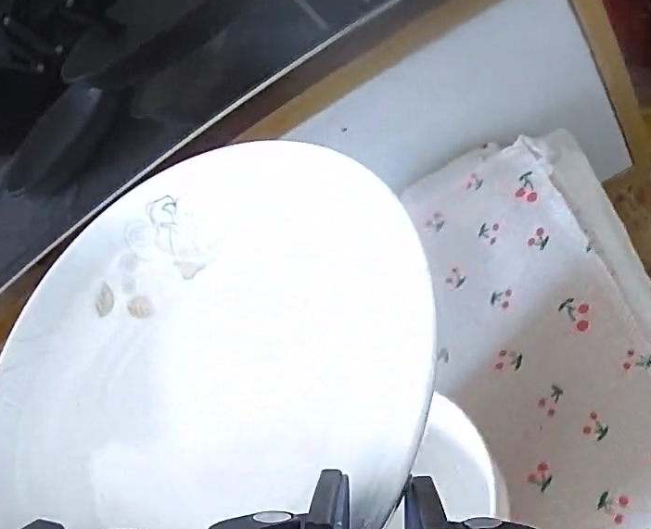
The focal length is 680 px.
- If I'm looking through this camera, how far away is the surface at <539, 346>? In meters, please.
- The depth is 0.297 m.
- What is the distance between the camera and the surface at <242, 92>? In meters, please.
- Its depth is about 0.317 m.
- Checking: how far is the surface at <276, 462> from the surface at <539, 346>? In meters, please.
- Looks like 0.168 m.
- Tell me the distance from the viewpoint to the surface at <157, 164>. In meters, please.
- I'd estimate 0.335 m.
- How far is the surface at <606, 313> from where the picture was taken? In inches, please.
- I'd estimate 11.1 in.
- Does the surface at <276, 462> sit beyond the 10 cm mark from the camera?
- yes
